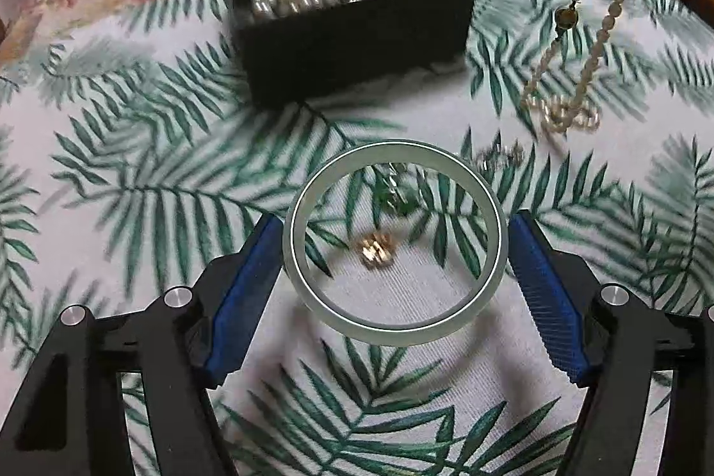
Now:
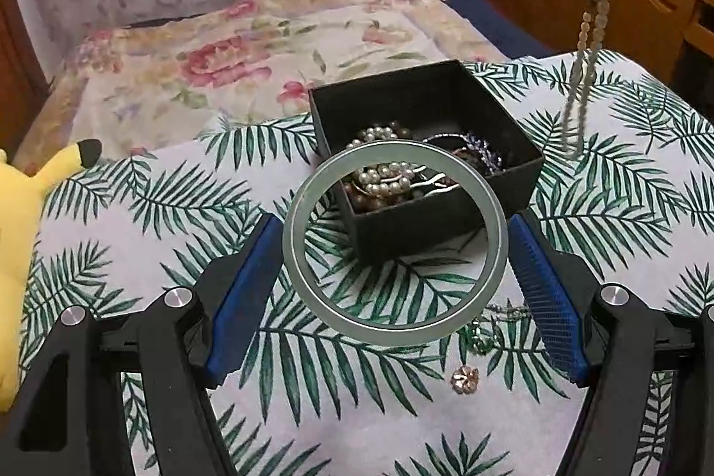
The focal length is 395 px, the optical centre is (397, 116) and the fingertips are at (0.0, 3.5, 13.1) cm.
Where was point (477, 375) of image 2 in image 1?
[393, 243]
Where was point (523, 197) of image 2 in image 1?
[456, 24]
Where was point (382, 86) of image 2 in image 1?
out of view
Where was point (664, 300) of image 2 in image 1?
[646, 169]
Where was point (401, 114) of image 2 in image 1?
out of view
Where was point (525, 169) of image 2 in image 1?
out of view
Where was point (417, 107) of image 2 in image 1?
out of view
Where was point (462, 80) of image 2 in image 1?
out of view
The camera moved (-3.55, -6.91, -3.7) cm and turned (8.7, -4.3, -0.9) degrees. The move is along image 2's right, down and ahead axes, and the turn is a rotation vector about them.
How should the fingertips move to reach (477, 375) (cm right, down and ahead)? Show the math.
Match in image 1: (393, 243)
Lens distortion: too large to triangulate
Estimated depth ≈ 18.1 cm
Right of the camera ≈ 4.4 cm
Down from the camera ≈ 14.3 cm
Offset = (right, down, depth) - fingertips = (4.4, 14.3, 18.1) - (0.0, 3.5, 13.1) = (4.4, 10.8, 5.0) cm
If I closed now, would that point be between the fingertips? no
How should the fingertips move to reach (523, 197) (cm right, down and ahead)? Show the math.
Match in image 1: (456, 24)
Lens distortion: small
With the camera's turn undone = (456, 24) rotated by (-8.7, 4.3, 0.9) degrees = (486, 86)
Parallax in y = 86 - 197 = -111 px
Pixels from centre = 86 - 116 = -30 px
Depth = (focal length × move down - pixels from centre × move ahead) / parallax = (395 × (-6.91) - (-30) × (-3.7)) / (-111) = (-2729.45 - 111) / (-111) = -2840.45 / (-111) = 25.6 cm
Right of the camera ≈ 8.6 cm
Down from the camera ≈ 5.5 cm
Offset = (right, down, depth) - fingertips = (8.6, 5.5, 25.6) - (0.0, 3.5, 13.1) = (8.6, 2.0, 12.5) cm
If I closed now, would that point be between the fingertips? no
